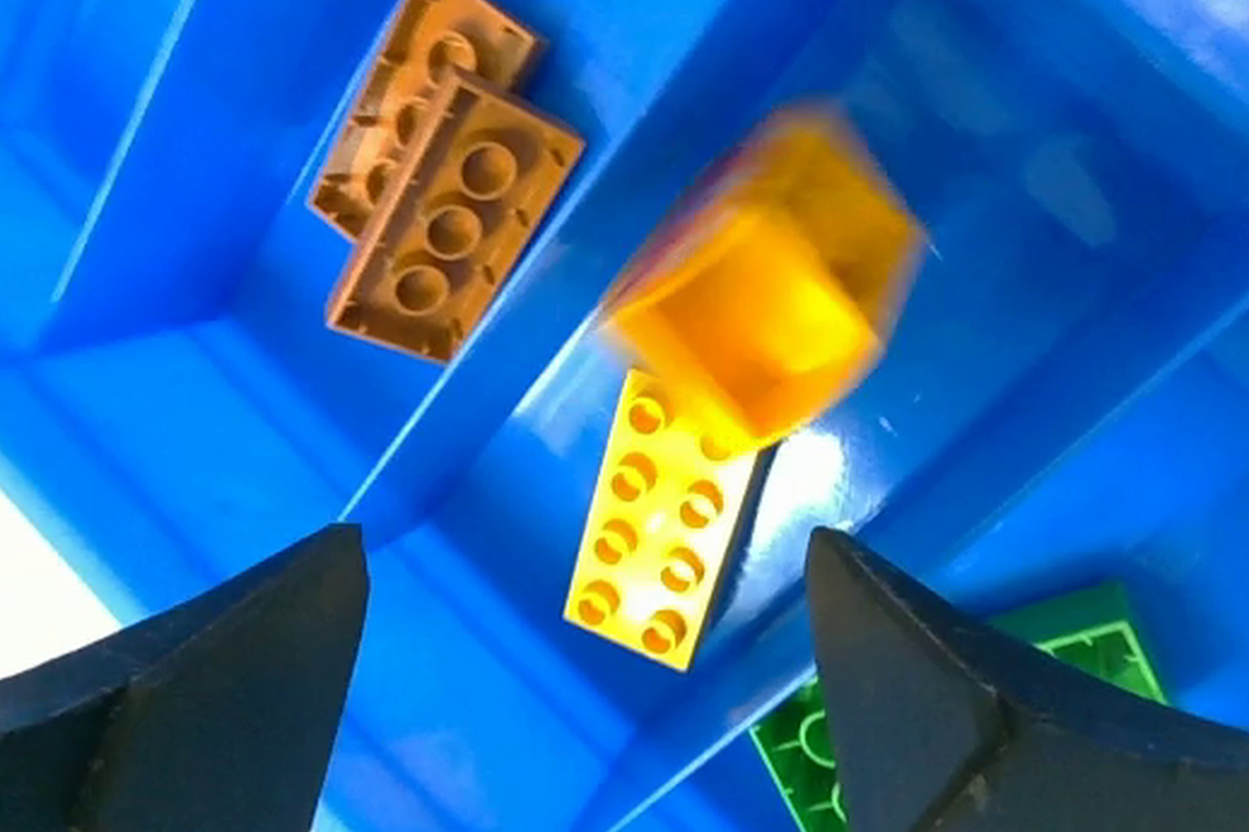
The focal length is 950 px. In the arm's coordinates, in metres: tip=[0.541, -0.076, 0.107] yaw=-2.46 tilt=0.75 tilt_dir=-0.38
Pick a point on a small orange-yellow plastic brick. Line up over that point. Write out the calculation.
Small orange-yellow plastic brick: pixel (671, 495)
Where the gripper would land: (704, 463)
Error right in the image ≈ -0.008 m
Error up in the image ≈ -0.008 m
Image right, in the arm's axes = (cos(yaw), sin(yaw)) = (cos(-2.46), sin(-2.46)) = (-0.777, -0.630)
Image up, in the arm's axes = (-sin(yaw), cos(yaw)) = (0.630, -0.777)
Move = error right × image right + error up × image up = -0.008 × (-0.777, -0.630) + (-0.008) × (0.630, -0.777) = (0.001, 0.011) m
New position = tip + move = (0.541, -0.076) + (0.001, 0.011) = (0.542, -0.065) m
Length of the move = √(0.001² + 0.011²) = 0.011 m
Lined up before moving (within 0.02 m)? 0.011 < 0.02, so yes
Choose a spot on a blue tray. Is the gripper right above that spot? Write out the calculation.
Blue tray: pixel (97, 61)
Where the gripper would land: (704, 463)
Error right in the image ≈ -0.179 m
Error up in the image ≈ 0.092 m
Image right, in the arm's axes = (cos(yaw), sin(yaw)) = (cos(-2.46), sin(-2.46)) = (-0.777, -0.630)
Image up, in the arm's axes = (-sin(yaw), cos(yaw)) = (0.630, -0.777)
Move = error right × image right + error up × image up = -0.179 × (-0.777, -0.630) + 0.092 × (0.630, -0.777) = (0.197, 0.041) m
New position = tip + move = (0.541, -0.076) + (0.197, 0.041) = (0.738, -0.035) m
Length of the move = √(0.197² + 0.041²) = 0.201 m
Lined up (within 0.02 m)? 0.201 ≥ 0.02, so no
